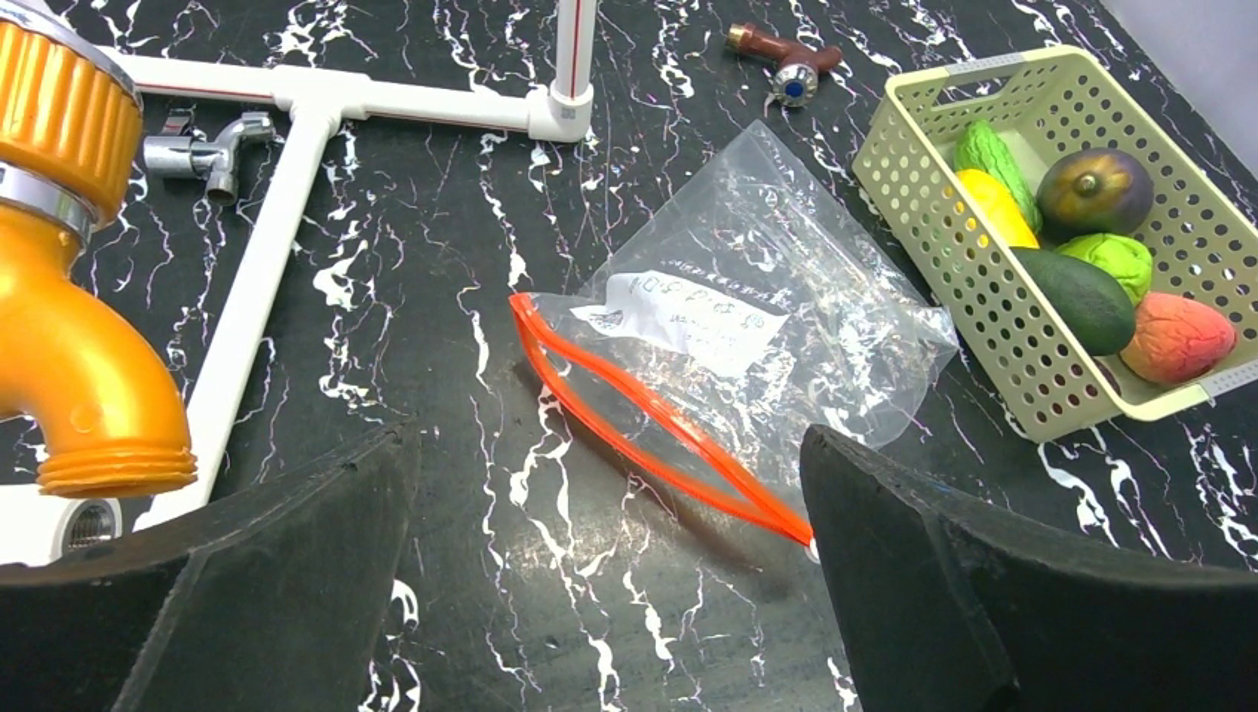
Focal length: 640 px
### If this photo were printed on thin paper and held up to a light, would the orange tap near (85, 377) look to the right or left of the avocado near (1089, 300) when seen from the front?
left

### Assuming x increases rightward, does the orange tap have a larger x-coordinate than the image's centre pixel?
no

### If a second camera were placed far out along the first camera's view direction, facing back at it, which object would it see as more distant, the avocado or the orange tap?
the orange tap

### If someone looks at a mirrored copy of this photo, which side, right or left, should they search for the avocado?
left

